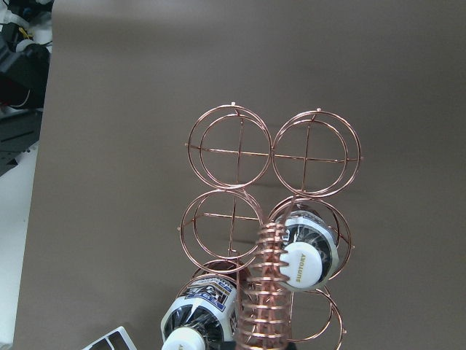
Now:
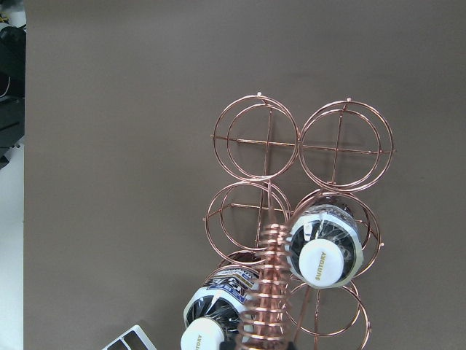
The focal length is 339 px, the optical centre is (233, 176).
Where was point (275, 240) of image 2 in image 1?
moved
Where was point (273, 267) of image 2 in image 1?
moved
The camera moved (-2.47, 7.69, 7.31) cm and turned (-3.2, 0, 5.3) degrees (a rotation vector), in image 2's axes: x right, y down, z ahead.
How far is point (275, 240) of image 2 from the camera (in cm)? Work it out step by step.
Match in image 1: it moved, so can't triangulate
Depth: about 30.2 cm
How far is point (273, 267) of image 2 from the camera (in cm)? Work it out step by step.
Match in image 1: it moved, so can't triangulate
Depth: about 29.6 cm
